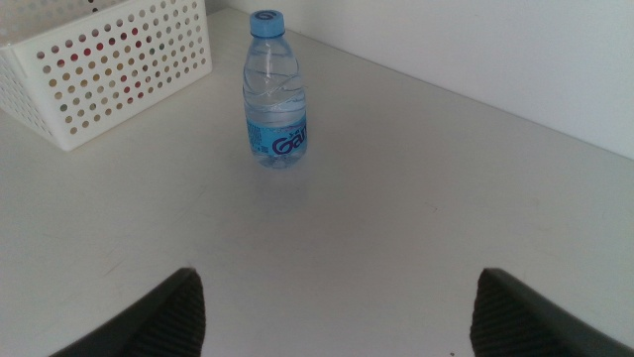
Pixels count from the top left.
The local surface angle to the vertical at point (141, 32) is 6 degrees.
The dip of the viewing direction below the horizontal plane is 43 degrees.
